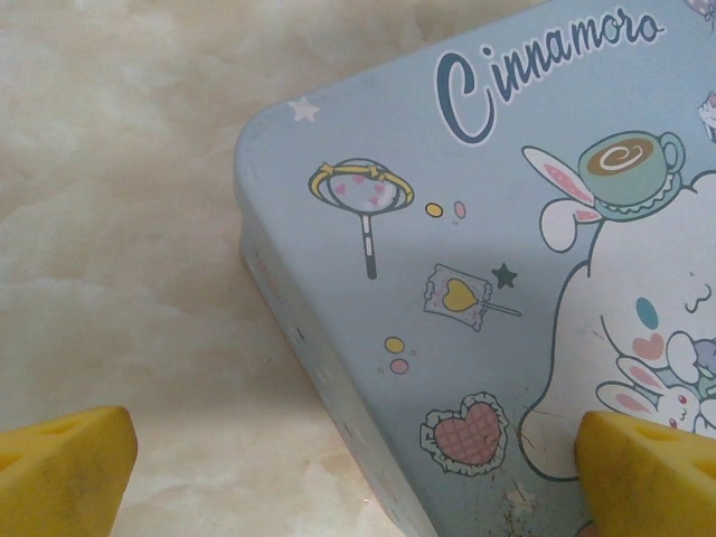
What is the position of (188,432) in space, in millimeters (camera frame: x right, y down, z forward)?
(-53, 52, 142)

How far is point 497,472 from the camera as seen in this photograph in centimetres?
8.8

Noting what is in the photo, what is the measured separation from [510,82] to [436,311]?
0.062 meters

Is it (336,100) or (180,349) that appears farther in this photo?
(180,349)

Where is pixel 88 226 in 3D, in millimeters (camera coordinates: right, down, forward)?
(-88, -15, 147)

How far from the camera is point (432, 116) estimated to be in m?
0.101

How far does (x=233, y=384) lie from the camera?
5.86 inches

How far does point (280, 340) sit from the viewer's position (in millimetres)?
156

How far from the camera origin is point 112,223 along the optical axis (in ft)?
0.491

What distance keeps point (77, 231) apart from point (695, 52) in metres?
0.201

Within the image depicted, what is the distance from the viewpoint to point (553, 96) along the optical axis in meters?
0.111

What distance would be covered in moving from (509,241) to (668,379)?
51 millimetres

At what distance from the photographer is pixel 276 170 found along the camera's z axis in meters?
0.090

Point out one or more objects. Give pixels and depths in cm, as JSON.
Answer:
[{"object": "marbled bench", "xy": [123, 190], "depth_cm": 15.3}]

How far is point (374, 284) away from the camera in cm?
9.0

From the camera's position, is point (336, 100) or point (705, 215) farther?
point (705, 215)

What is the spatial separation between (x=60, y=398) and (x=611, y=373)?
0.506 feet

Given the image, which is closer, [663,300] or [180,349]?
[663,300]
